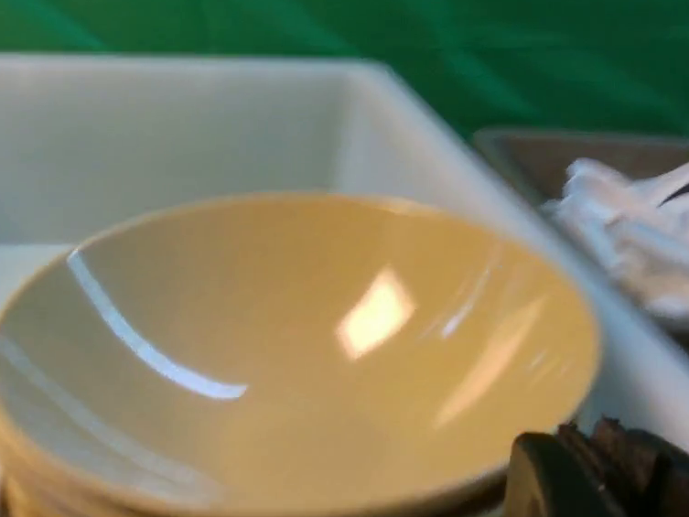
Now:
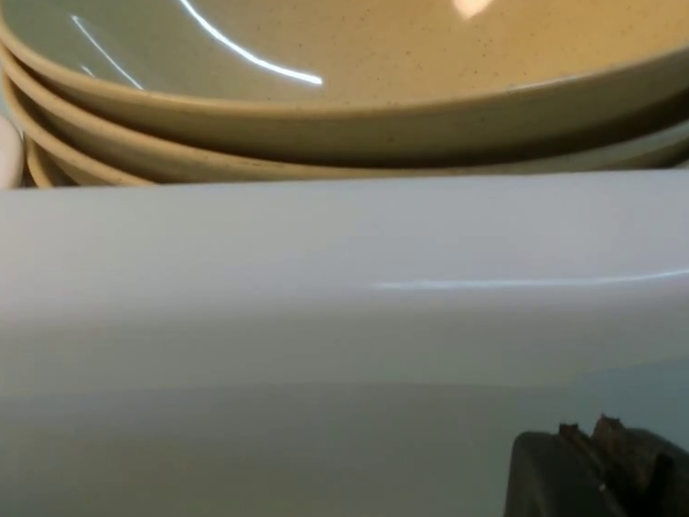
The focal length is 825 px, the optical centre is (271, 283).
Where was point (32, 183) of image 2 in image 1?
[10, 511]
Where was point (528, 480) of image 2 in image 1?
on the gripper
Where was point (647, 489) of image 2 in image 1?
on the gripper
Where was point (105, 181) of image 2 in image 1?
out of view
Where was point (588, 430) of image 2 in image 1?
on the gripper
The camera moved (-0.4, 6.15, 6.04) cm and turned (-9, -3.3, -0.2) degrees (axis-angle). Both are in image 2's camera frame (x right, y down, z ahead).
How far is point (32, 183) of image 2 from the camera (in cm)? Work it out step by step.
Same point in image 1: (10, 511)
Lens distortion: small
Corrected for the turn = (10, 511) rotated by (9, 3.3, 0.2) degrees = (68, 373)
Disparity in y = 373 − 183 = 190 px
Pixels from centre = 373 − 283 = 90 px
Depth = (focal length × move down − pixels from centre × move ahead) ÷ disparity = (825 × 6.15 − 90 × 6.04) ÷ 190 = (5073.75 − 543.6) ÷ 190 = 4530.15 ÷ 190 = 23.8 cm
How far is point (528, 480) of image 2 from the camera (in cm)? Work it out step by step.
Same point in image 1: it moves with the camera, so can't triangulate
Estimated depth ≈ 10.7 cm
